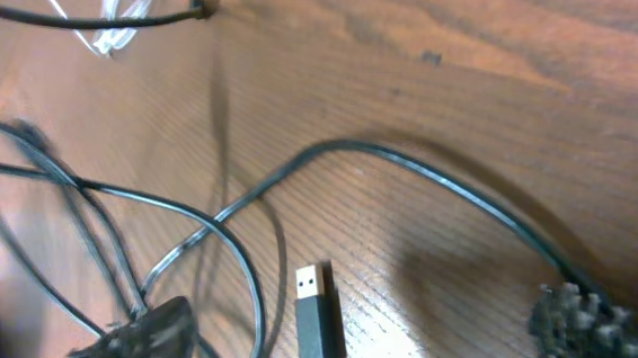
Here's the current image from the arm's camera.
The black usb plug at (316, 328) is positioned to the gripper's left.
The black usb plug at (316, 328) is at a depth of 141 millimetres.
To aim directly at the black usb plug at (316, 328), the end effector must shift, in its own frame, down.
